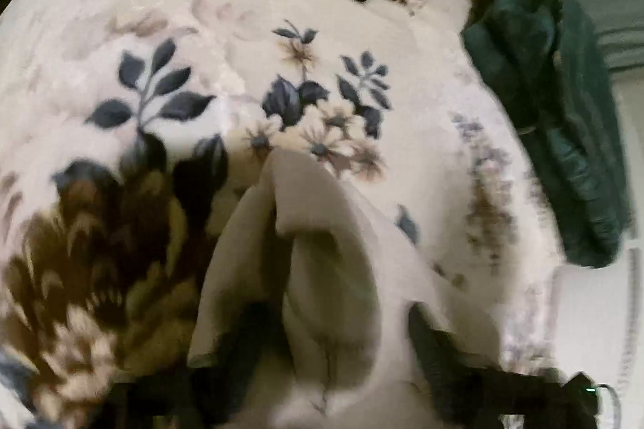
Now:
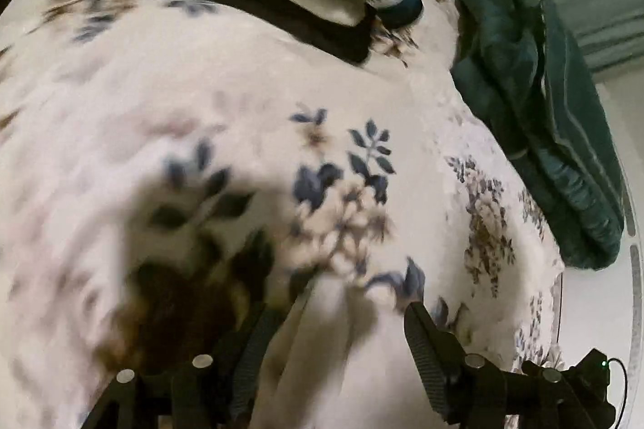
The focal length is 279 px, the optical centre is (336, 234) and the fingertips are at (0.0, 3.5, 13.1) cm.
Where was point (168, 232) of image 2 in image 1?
[108, 128]
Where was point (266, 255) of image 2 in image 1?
[220, 168]
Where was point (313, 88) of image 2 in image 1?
[305, 10]
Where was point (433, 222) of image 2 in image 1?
[431, 176]
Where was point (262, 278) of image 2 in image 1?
[211, 195]
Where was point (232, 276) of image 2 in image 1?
[171, 188]
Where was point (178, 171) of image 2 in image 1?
[134, 66]
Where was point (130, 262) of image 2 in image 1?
[62, 158]
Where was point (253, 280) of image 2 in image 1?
[200, 198]
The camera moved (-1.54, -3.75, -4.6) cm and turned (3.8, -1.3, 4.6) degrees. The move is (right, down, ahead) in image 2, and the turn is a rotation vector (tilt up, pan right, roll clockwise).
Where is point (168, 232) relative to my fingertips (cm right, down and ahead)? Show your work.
Same point in image 1: (108, 128)
Lens distortion: too large to triangulate
Depth by eye ≈ 15.4 cm
Right of the camera ≈ -10.7 cm
Down from the camera ≈ -0.1 cm
Offset = (right, down, depth) − fingertips = (-10.7, -0.1, 15.4) − (0.0, 3.5, 13.1) = (-10.7, -3.6, 2.3) cm
Would closing now pinch that exact spot? no
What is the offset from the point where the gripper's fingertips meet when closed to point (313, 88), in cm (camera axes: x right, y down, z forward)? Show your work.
Same point in image 1: (305, 10)
Lens distortion: too large to triangulate
Depth by eye ≈ 23.9 cm
Right of the camera ≈ -2.2 cm
Down from the camera ≈ -13.8 cm
Offset = (right, down, depth) − fingertips = (-2.2, -13.8, 23.9) − (0.0, 3.5, 13.1) = (-2.2, -17.3, 10.8) cm
Would closing now pinch that exact spot? no
